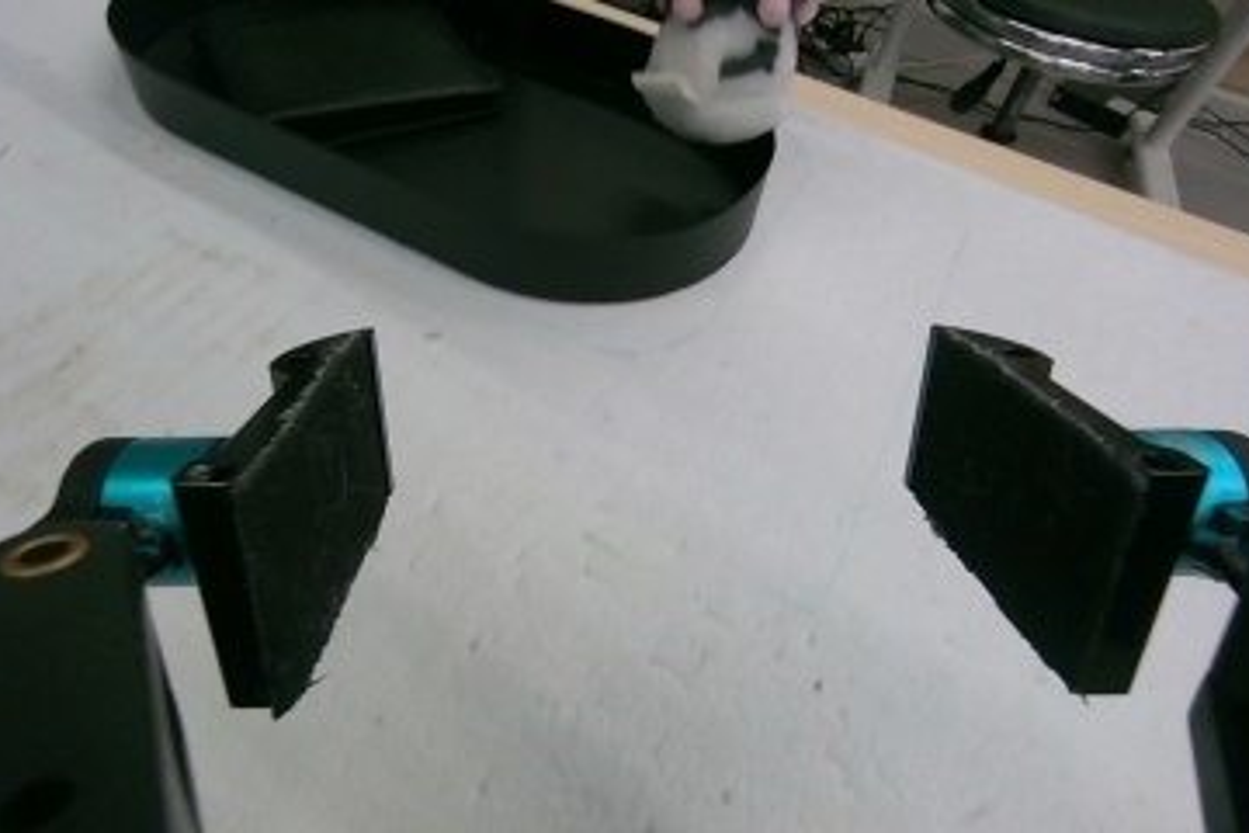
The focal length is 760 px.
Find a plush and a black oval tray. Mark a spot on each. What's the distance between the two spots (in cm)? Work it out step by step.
Plush: at (716, 78), depth ≈ 27.2 cm
Black oval tray: at (556, 199), depth ≈ 30.6 cm
Offset in the image plane ≈ 6.9 cm
Depth offset = 30.6 - 27.2 = 3.4 cm
Straight-line distance = √(offset in the image plane² + depth offset²) = √(6.9² + 3.4²) = 7.7 cm
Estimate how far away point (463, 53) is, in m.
0.351
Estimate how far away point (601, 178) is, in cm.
31.8
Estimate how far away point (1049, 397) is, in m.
0.086
